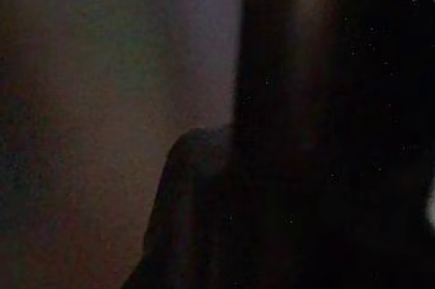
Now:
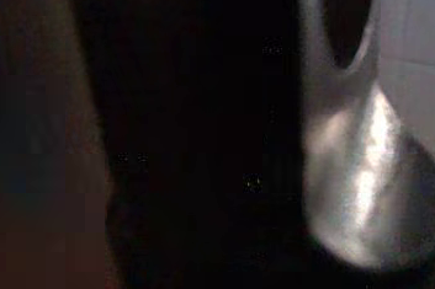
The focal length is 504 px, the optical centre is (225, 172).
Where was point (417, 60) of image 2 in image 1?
hidden
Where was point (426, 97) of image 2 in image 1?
hidden
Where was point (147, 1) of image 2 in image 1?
moved
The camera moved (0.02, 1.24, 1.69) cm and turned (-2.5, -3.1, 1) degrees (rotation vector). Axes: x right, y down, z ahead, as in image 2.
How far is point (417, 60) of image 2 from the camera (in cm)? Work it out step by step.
In image 1: hidden, so can't triangulate
Depth ≈ 66.2 cm
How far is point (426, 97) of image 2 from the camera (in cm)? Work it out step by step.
In image 1: hidden, so can't triangulate
Depth ≈ 68.3 cm
